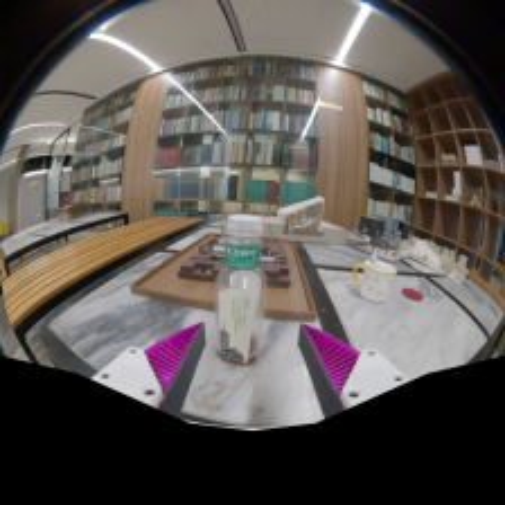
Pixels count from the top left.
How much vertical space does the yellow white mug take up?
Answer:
9.0 cm
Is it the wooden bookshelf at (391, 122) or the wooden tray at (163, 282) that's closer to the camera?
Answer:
the wooden tray
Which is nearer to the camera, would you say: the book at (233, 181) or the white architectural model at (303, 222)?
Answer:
the white architectural model
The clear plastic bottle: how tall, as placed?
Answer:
20.3 cm
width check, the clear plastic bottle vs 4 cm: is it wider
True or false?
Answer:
true
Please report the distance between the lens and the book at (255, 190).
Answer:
242.2 cm
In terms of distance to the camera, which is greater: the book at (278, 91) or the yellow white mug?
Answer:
the book
